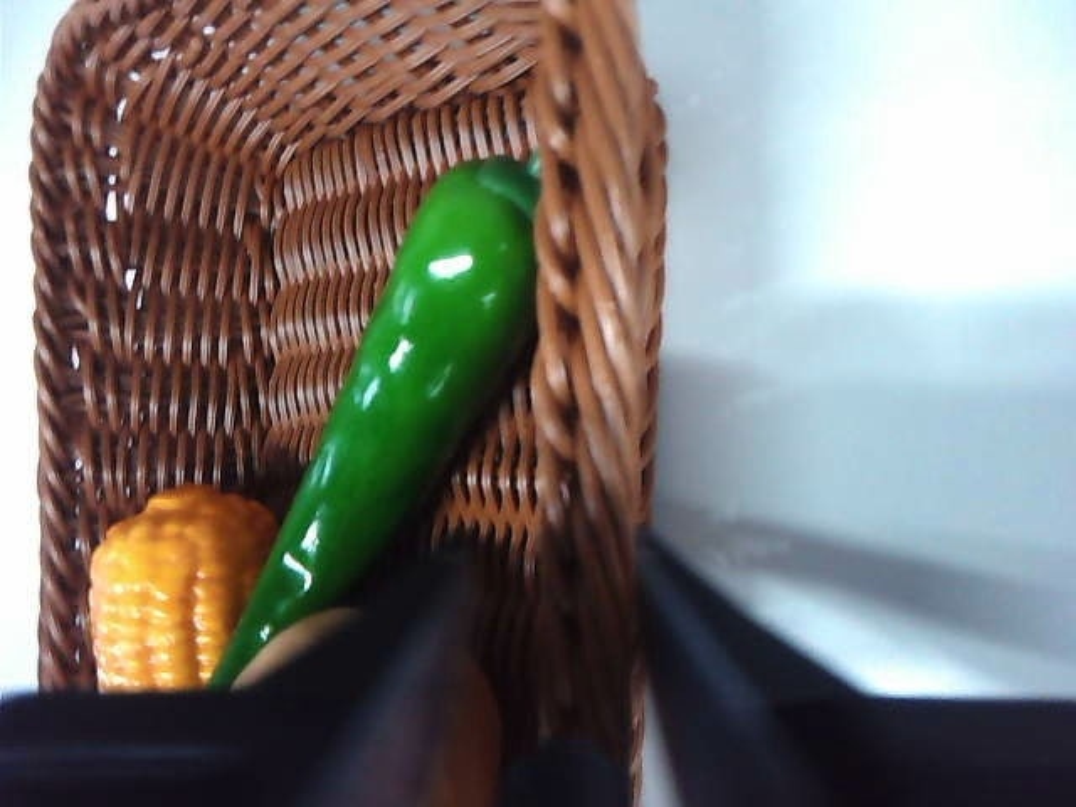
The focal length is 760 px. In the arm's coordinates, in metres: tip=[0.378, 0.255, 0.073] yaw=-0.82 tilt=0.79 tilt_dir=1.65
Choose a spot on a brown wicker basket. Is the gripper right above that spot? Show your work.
Brown wicker basket: at (597, 253)
Going straight down, the gripper lands at: (550, 547)
Error right in the image ~ 0.022 m
Error up in the image ~ 0.045 m
Image right, in the arm's axes = (cos(yaw), sin(yaw)) = (cos(-0.82), sin(-0.82)) = (0.682, -0.731)
Image up, in the arm's axes = (-sin(yaw), cos(yaw)) = (0.731, 0.682)
Move = error right * image right + error up * image up = 0.022 * (0.682, -0.731) + 0.045 * (0.731, 0.682) = (0.048, 0.015) m
New position = tip + move = (0.378, 0.255) + (0.048, 0.015) = (0.426, 0.270) m
Length of the move = sqrt(0.048**2 + 0.015**2) = 0.050 m
Lined up (within 0.02 m)? 0.050 >= 0.02, so no
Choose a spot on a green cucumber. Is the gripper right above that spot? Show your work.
Green cucumber: at (412, 387)
Going straight down, the gripper lands at: (550, 547)
Error right in the image ~ -0.039 m
Error up in the image ~ 0.031 m
Image right, in the arm's axes = (cos(yaw), sin(yaw)) = (cos(-0.82), sin(-0.82)) = (0.682, -0.731)
Image up, in the arm's axes = (-sin(yaw), cos(yaw)) = (0.731, 0.682)
Move = error right * image right + error up * image up = -0.039 * (0.682, -0.731) + 0.031 * (0.731, 0.682) = (-0.004, 0.050) m
New position = tip + move = (0.378, 0.255) + (-0.004, 0.050) = (0.374, 0.305) m
Length of the move = sqrt((-0.004)**2 + 0.050**2) = 0.050 m
Lined up (within 0.02 m)? 0.050 >= 0.02, so no
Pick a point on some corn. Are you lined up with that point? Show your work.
Corn: at (177, 580)
Going straight down, the gripper lands at: (550, 547)
Error right in the image ~ -0.114 m
Error up in the image ~ -0.017 m
Image right, in the arm's axes = (cos(yaw), sin(yaw)) = (cos(-0.82), sin(-0.82)) = (0.682, -0.731)
Image up, in the arm's axes = (-sin(yaw), cos(yaw)) = (0.731, 0.682)
Move = error right * image right + error up * image up = -0.114 * (0.682, -0.731) + (-0.017) * (0.731, 0.682) = (-0.090, 0.072) m
New position = tip + move = (0.378, 0.255) + (-0.090, 0.072) = (0.288, 0.327) m
Length of the move = sqrt((-0.090)**2 + 0.072**2) = 0.115 m
Lined up (within 0.02 m)? 0.115 >= 0.02, so no
